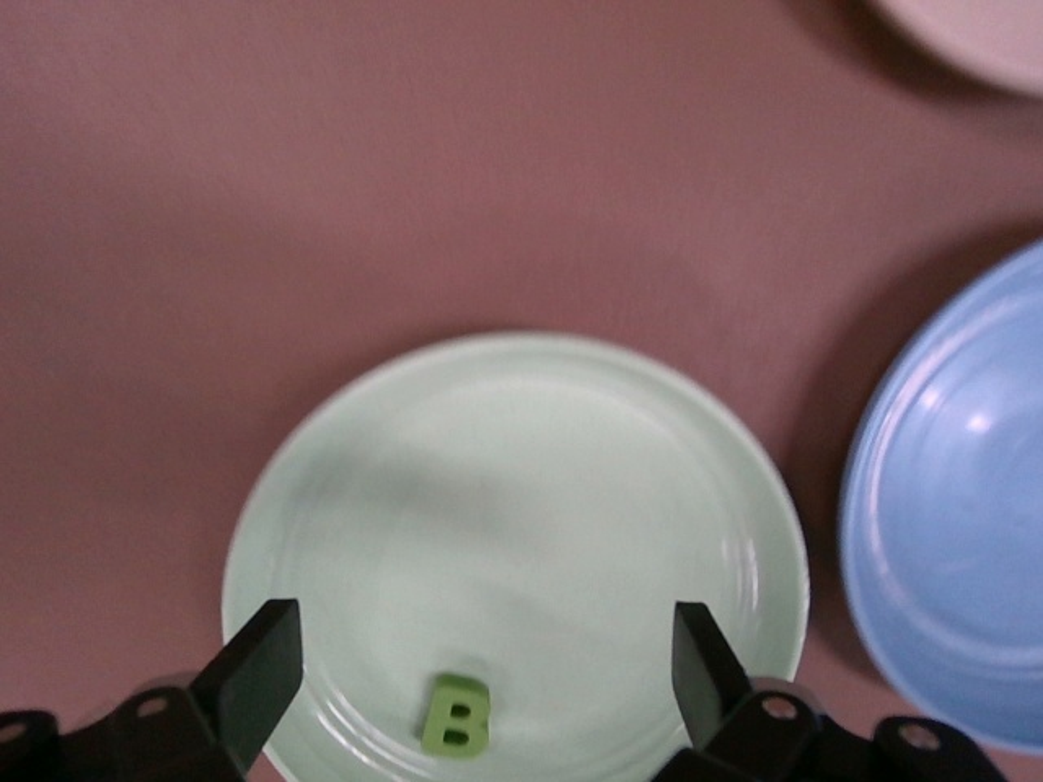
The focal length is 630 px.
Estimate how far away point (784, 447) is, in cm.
23.6
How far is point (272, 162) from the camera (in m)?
0.206
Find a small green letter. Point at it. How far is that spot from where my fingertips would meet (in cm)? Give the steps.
Where the fingertips would meet: pixel (487, 636), depth: about 16.4 cm
Small green letter: pixel (458, 712), depth: about 23.7 cm
Ahead = object depth - fingertip depth = 23.7 - 16.4 = 7.3 cm
Right of the fingertips: about -1.5 cm
Down from the fingertips: about 5.6 cm
Distance = sqrt(ahead^2 + right^2 + down^2) = sqrt(7.3^2 + (-1.5)^2 + 5.6^2) = 9.3 cm
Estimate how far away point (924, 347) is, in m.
0.212
